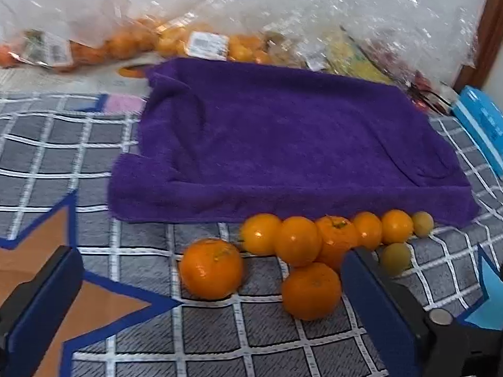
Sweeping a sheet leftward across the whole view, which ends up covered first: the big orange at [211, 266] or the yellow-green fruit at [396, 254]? the yellow-green fruit
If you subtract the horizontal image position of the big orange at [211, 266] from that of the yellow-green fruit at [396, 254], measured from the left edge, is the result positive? yes
